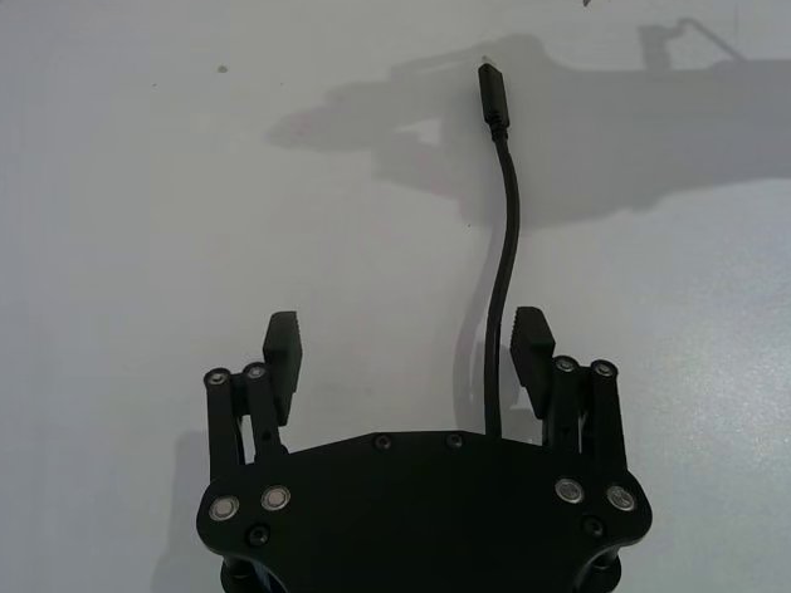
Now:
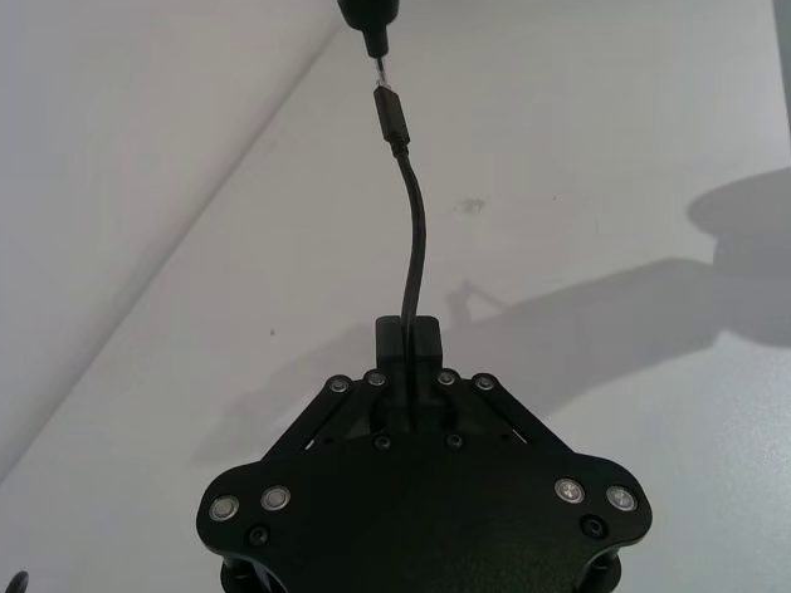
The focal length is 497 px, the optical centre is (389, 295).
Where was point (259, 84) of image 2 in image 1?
out of view
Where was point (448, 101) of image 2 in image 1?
out of view
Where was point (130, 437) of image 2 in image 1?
[15, 164]
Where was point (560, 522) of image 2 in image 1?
on the gripper
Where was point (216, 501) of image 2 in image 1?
on the gripper
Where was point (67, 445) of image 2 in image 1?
out of view
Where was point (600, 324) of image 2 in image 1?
[732, 150]
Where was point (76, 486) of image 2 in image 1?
out of view
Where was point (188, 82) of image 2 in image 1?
out of view
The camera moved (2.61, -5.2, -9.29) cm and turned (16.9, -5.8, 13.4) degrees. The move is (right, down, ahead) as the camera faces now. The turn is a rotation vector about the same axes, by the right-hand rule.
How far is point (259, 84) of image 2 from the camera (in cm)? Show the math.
In image 1: out of view, so can't triangulate
Estimated depth ≈ 66.9 cm
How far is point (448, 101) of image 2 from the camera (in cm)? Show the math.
In image 1: out of view, so can't triangulate
Estimated depth ≈ 52.2 cm
